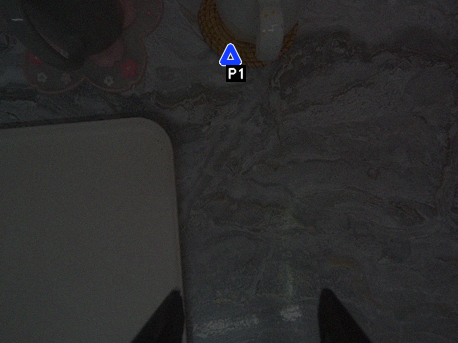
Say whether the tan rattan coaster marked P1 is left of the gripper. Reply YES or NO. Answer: YES.
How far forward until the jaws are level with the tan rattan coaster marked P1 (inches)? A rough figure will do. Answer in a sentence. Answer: The approach depth from the fingertips to the tan rattan coaster marked P1 is about 9 inches.
